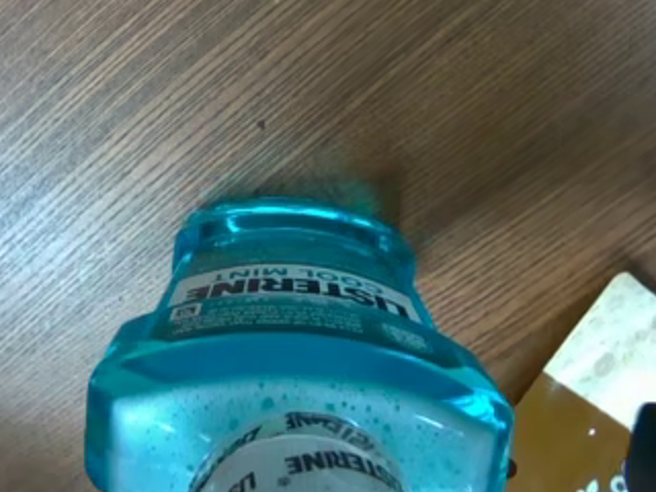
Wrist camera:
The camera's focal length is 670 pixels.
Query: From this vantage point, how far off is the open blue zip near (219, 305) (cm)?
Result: no open blue zip visible
Query: Can you tell me which is farther away, the Listerine bottle near (298, 384) or the spot at pixel (370, 146)?
Result: the spot at pixel (370, 146)
Query: Camera-to-spot at pixel (121, 290) range (cm)?
Result: ~24.1 cm
